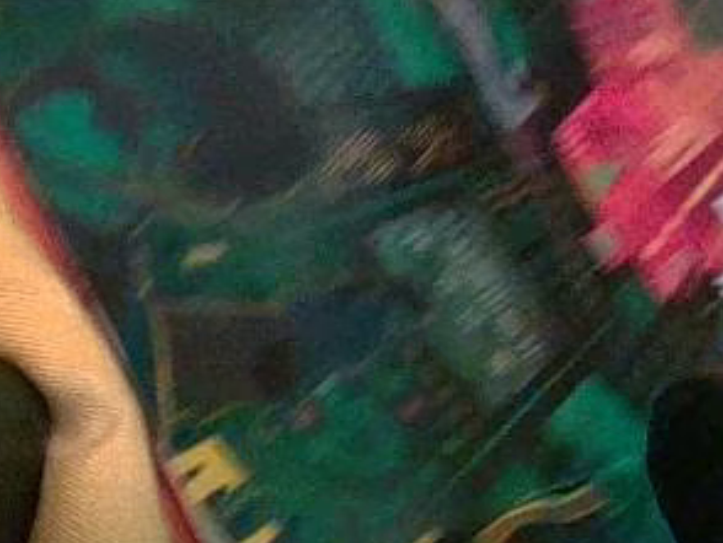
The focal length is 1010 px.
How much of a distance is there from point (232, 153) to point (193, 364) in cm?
2.9

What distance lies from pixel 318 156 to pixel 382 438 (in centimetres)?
3.7

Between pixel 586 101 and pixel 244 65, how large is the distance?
0.200 feet

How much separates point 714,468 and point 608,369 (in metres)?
0.041

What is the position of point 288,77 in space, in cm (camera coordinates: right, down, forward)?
(-0.9, -2.5, 13.0)

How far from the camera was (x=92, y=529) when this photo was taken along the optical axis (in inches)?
3.45

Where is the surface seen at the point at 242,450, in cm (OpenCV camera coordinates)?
(-1.2, 1.8, 10.0)

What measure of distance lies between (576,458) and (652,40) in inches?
3.54

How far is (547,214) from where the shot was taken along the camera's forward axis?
0.144 meters

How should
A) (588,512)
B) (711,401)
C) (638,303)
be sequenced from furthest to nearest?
(638,303) > (588,512) > (711,401)

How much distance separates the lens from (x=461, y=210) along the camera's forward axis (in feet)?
0.443

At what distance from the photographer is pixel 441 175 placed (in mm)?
136

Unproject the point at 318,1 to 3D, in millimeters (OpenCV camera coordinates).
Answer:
(-6, -37, 141)

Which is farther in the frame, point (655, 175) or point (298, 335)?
point (655, 175)

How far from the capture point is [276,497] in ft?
0.325

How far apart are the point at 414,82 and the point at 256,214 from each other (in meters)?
0.038

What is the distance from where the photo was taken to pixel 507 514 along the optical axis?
11.3cm

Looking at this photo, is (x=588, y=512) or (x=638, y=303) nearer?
(x=588, y=512)

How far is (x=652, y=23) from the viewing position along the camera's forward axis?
18.6cm

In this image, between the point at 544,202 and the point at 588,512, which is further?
the point at 544,202

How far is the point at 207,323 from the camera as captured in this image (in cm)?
10.5

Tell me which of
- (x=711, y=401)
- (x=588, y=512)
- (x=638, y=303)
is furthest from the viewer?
(x=638, y=303)

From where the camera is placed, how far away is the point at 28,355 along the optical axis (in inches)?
3.71
